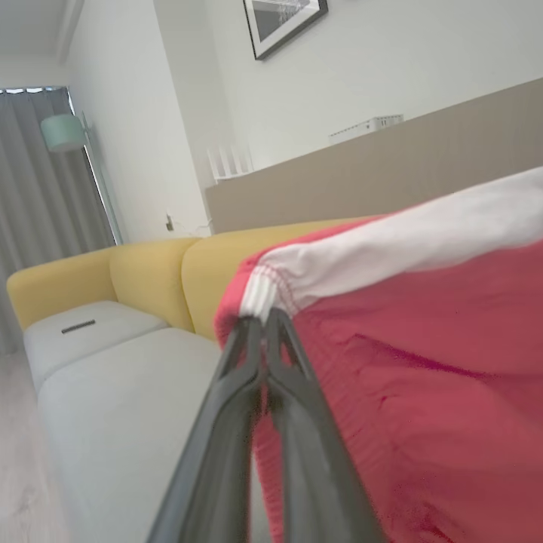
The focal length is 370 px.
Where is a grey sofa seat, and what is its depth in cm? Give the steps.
Position in the image: (54, 348)
Endpoints: (29, 360), (132, 308)
Size in the image = sqrt((132 - 29)^2 + (360 - 308)^2) = 115 px
Real size ≈ 52.7 cm
Distance from the camera = focal length * real size / size in the image = 370 * 52.7 / 115 = 169.6 cm
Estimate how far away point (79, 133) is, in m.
2.753
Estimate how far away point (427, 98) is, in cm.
110.2
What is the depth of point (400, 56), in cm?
112.5
